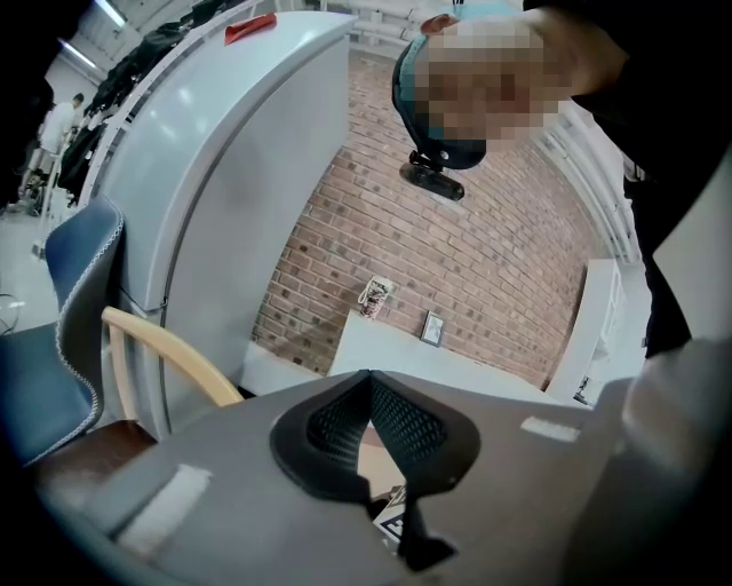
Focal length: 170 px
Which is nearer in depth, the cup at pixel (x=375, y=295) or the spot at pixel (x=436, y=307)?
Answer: the cup at pixel (x=375, y=295)
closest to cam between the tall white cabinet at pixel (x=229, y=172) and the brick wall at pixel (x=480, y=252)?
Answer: the tall white cabinet
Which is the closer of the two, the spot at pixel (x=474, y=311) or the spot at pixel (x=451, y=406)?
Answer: the spot at pixel (x=451, y=406)
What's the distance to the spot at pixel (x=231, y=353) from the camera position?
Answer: 564 mm
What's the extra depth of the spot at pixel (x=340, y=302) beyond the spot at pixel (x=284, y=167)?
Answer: 376 mm
